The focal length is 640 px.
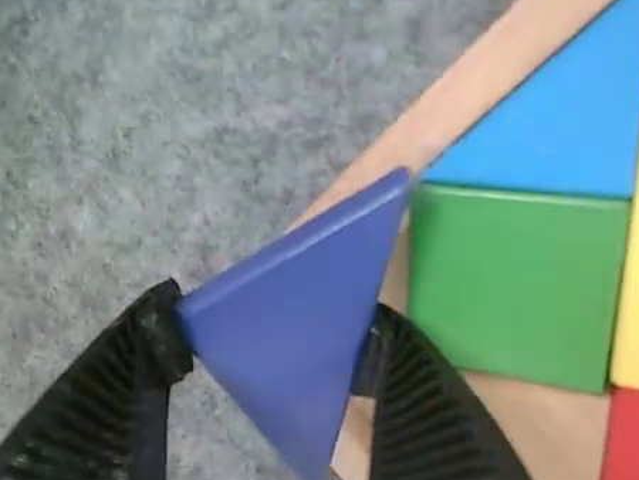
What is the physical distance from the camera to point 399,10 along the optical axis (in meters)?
0.122

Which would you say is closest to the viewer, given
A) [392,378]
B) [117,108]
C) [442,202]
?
[392,378]

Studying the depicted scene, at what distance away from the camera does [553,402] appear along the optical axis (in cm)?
13.5

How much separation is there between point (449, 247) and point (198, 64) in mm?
66

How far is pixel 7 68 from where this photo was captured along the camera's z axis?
0.505 feet

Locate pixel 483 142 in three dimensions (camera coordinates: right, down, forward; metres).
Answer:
(0.031, -0.018, 0.124)

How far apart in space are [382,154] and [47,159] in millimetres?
87

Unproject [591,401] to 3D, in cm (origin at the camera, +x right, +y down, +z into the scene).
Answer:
(5.3, 3.1, 13.2)

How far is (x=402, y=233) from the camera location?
13.3 cm

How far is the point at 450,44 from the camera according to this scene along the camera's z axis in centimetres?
12.2

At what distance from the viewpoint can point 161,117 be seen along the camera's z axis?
146mm

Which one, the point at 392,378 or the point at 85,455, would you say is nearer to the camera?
the point at 85,455

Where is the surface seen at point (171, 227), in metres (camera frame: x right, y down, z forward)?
(-0.036, -0.003, 0.156)

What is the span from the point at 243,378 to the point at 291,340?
0.012 metres

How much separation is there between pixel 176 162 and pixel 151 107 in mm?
14

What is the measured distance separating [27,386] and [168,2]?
0.127m

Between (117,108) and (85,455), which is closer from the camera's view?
(85,455)

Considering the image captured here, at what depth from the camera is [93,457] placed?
8.5 centimetres

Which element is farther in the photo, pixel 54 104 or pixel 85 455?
pixel 54 104

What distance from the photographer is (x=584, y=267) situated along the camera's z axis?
123 mm

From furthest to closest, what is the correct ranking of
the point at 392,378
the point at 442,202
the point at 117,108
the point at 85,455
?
the point at 117,108 → the point at 442,202 → the point at 392,378 → the point at 85,455

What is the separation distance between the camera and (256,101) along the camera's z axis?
136mm

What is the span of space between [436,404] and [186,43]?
0.090 metres
